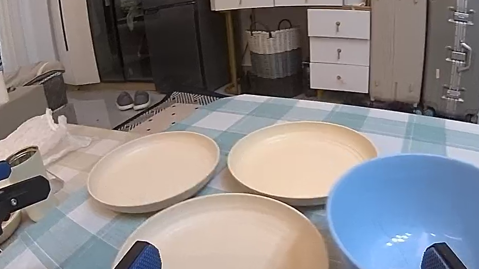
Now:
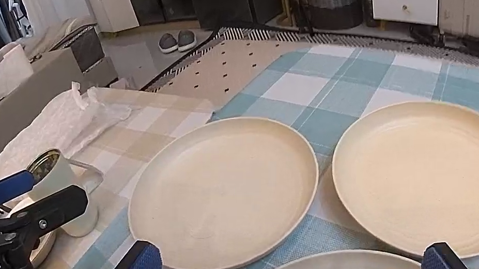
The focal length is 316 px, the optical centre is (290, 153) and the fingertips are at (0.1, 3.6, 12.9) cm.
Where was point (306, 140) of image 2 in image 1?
[218, 146]
